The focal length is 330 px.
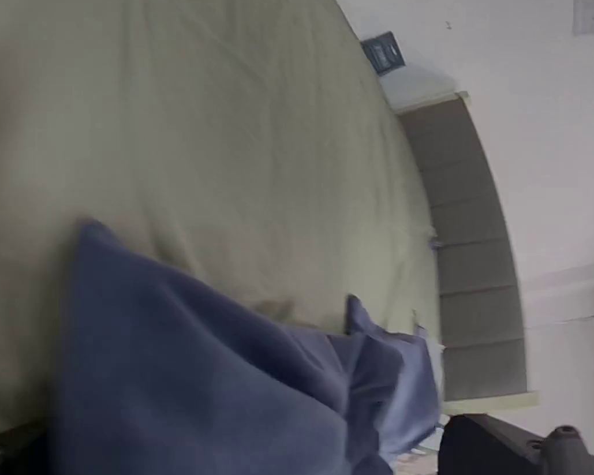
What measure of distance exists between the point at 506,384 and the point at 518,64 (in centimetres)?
123.7

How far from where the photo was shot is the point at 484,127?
1.452 m

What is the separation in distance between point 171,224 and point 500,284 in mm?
1046

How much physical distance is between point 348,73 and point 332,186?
0.324 m

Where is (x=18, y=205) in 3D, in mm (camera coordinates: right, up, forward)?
(-79, 11, 71)

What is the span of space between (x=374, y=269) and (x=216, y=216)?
0.991 ft

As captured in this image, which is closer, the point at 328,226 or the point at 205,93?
the point at 205,93

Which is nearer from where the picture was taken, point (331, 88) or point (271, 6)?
point (271, 6)

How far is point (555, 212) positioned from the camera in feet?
7.047

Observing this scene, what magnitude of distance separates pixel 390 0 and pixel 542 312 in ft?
13.216

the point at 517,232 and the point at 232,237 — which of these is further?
the point at 517,232

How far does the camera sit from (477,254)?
96.3 cm

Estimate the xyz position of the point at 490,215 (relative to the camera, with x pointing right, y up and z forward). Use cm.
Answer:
(65.0, 8.3, 98.5)

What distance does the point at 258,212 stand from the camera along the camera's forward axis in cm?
19.1

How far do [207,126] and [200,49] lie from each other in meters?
0.053

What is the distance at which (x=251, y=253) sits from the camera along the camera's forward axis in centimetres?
17.7

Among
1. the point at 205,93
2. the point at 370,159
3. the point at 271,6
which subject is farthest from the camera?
the point at 370,159

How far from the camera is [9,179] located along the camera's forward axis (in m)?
0.069

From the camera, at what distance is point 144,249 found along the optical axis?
0.370ft

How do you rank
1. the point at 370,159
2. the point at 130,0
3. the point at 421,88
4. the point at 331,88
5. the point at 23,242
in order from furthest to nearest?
the point at 421,88, the point at 370,159, the point at 331,88, the point at 130,0, the point at 23,242

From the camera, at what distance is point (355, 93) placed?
54.8cm

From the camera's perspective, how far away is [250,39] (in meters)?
0.226

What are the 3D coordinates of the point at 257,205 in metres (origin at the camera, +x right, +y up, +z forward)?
(-0.023, 0.019, 0.191)
